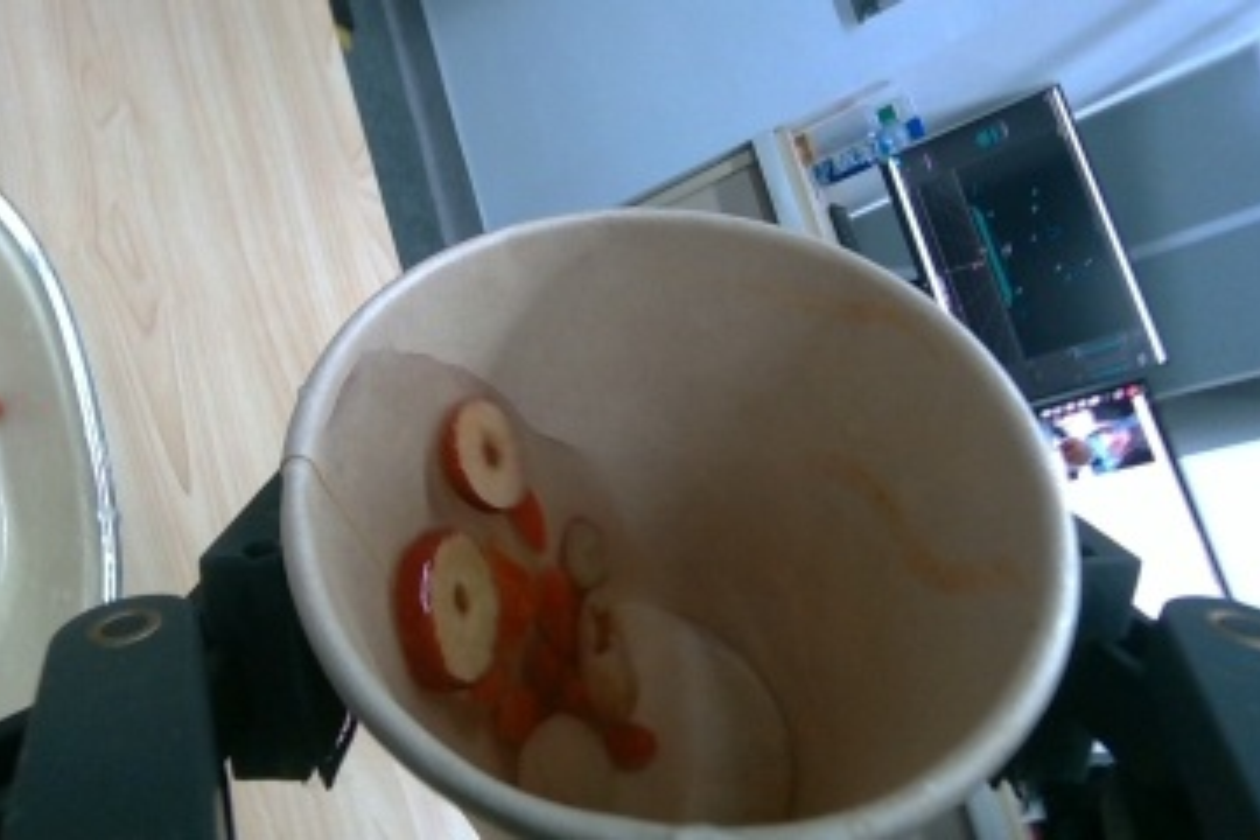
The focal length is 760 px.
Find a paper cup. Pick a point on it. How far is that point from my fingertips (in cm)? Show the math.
Where the fingertips would meet: at (625, 464), depth ≈ 11.2 cm
Paper cup: at (775, 425), depth ≈ 11.2 cm
Forward = object depth - fingertip depth = 11.2 - 11.2 = 0.0 cm
Right of the fingertips ≈ 2.2 cm
Down from the fingertips ≈ -0.6 cm
Total distance = √(forward² + right² + down²) = √(0.0² + 2.2² + (-0.6)²) = 2.3 cm
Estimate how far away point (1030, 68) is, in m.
1.399
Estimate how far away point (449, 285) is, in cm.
9.1
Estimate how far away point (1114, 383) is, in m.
1.444
